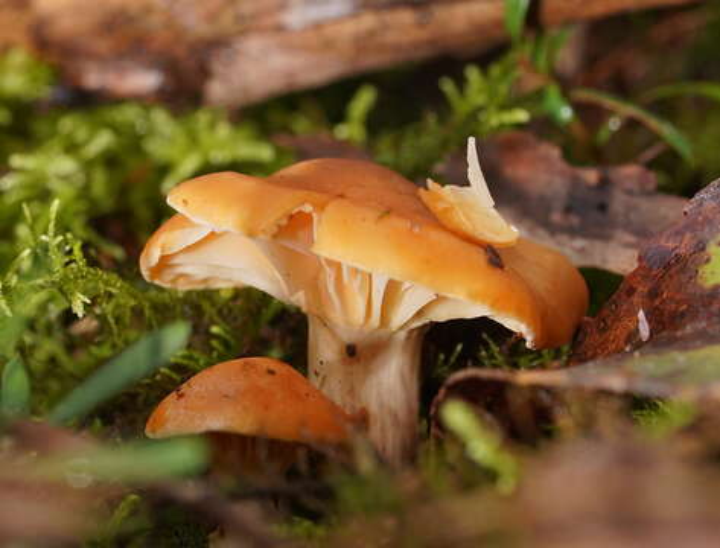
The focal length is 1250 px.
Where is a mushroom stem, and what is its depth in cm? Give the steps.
Location: (370, 379)
Edges: (312, 315), (414, 448)
Span in the image = √((414 − 312)² + (448 − 315)²) = 168 px
Actual span ≈ 1.9 cm
Depth = focal length × actual span ÷ span in the image = 1250 × 1.9 ÷ 168 = 14.1 cm
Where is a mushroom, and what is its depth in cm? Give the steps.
Location: (363, 274)
Edges: (168, 223), (573, 332)
Span in the image = √((573 − 168)² + (332 − 223)²) = 419 px
Actual span ≈ 4.6 cm
Depth = focal length × actual span ÷ span in the image = 1250 × 4.6 ÷ 419 = 13.7 cm
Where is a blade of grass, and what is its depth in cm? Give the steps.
Location: (127, 461)
Edges: (29, 472), (207, 455)
Span in the image = √((207 − 29)² + (472 − 455)²) = 179 px
Actual span ≈ 1.5 cm
Depth = focal length × actual span ÷ span in the image = 1250 × 1.5 ÷ 179 = 10.5 cm
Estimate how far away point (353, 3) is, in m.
0.21
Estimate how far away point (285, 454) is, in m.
0.14
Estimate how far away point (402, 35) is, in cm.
21.5
